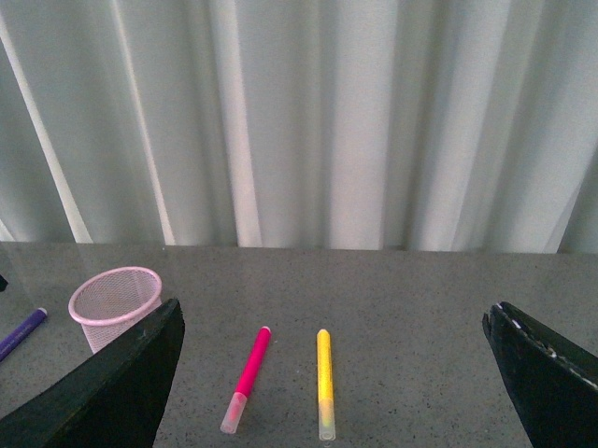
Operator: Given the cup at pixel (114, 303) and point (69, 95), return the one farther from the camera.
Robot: Point (69, 95)
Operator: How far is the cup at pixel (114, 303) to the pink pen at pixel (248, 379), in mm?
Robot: 188 millimetres
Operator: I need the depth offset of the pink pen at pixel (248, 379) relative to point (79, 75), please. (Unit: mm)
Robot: -149 millimetres
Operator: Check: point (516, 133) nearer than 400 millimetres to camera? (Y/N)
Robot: N
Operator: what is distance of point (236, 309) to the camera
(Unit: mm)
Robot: 515 millimetres
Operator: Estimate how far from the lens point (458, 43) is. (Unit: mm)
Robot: 495 millimetres
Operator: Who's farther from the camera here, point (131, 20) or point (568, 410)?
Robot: Point (131, 20)
